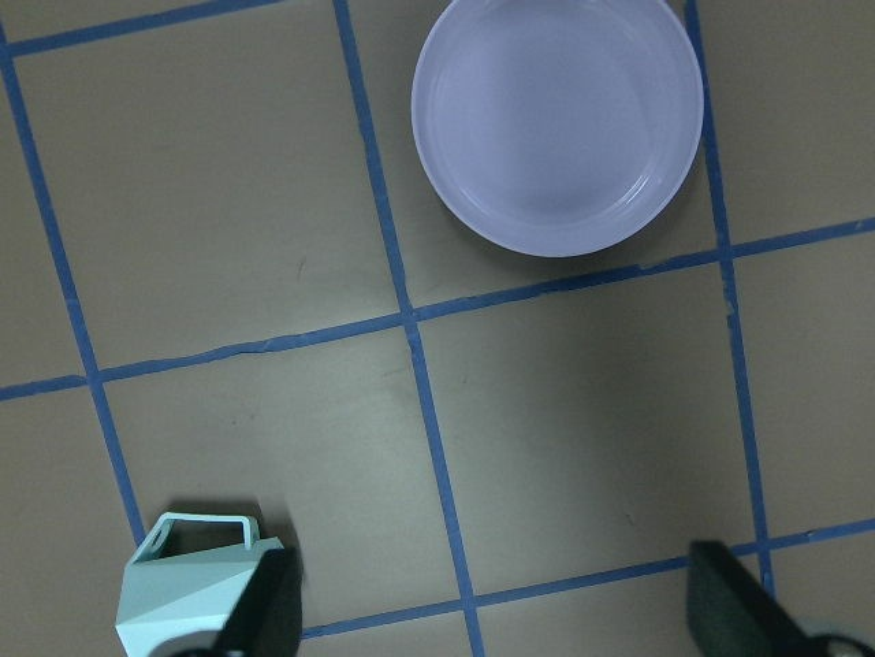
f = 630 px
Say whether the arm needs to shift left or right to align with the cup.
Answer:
left
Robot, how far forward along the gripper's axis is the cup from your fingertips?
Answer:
about 10.3 inches
